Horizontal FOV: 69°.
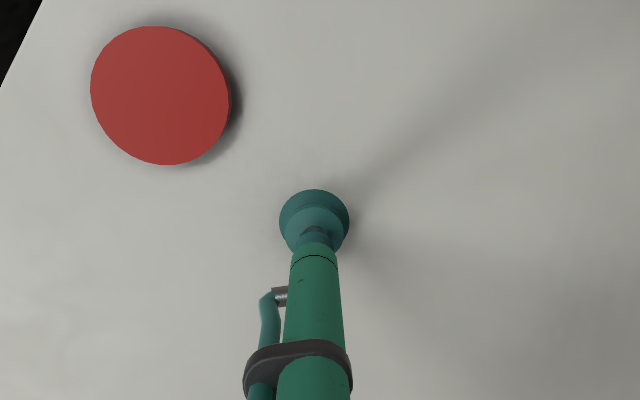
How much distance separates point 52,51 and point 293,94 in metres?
0.100

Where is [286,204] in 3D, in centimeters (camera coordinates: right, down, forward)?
(-1.5, 0.2, 21.4)

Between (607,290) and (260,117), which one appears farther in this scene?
(607,290)

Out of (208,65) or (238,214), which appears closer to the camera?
(208,65)

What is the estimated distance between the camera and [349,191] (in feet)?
0.699

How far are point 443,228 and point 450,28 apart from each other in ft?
0.290

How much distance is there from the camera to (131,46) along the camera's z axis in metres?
0.184

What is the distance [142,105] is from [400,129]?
10.9 cm

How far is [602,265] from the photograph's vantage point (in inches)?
8.94

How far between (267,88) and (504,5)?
10.1 centimetres

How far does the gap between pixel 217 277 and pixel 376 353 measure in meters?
0.091

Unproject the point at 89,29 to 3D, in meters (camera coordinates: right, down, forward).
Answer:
(-0.093, -0.069, 0.189)

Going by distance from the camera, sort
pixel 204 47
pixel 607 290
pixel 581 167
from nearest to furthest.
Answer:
pixel 204 47 → pixel 581 167 → pixel 607 290

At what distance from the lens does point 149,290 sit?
229mm

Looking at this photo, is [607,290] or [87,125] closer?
[87,125]

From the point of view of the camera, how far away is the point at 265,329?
0.138 m

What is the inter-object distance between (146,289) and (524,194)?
18.5 centimetres

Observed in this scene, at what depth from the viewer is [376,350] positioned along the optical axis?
0.242 meters

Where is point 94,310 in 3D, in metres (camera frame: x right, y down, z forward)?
(-0.112, 0.055, 0.233)

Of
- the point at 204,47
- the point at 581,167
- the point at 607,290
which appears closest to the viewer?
the point at 204,47

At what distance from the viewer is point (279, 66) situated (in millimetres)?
194

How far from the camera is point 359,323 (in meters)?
0.237

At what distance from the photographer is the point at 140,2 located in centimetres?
18.6
